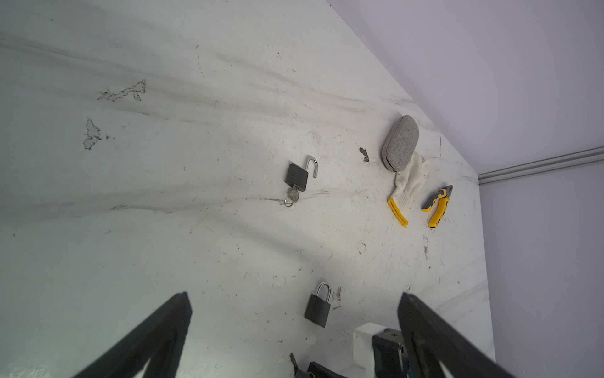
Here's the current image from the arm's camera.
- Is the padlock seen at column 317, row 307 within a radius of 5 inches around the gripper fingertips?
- no
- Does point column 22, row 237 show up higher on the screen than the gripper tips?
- yes
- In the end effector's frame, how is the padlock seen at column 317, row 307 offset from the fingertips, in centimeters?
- 3.0 centimeters to the right, then 17.0 centimeters down, then 12.0 centimeters forward
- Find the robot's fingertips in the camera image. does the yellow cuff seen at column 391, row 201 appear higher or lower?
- higher
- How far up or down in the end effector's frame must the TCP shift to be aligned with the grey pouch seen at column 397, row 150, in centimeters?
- 4.5 centimeters down
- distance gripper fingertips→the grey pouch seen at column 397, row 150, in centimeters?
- 41.3 centimeters
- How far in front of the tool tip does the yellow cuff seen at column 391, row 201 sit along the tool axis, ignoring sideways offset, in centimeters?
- 30.5 centimeters
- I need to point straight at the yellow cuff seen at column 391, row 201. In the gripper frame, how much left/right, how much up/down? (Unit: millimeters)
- 194 millimeters to the right, then 129 millimeters down
